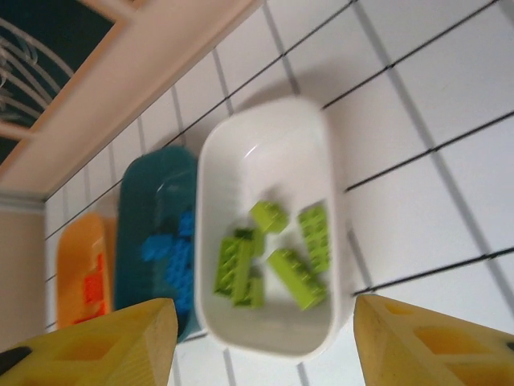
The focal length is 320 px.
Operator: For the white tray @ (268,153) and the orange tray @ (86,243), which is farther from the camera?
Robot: orange tray
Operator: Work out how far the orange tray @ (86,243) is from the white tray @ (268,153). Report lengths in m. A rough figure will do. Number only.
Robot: 0.41
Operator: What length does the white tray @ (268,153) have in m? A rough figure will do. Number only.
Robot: 0.25
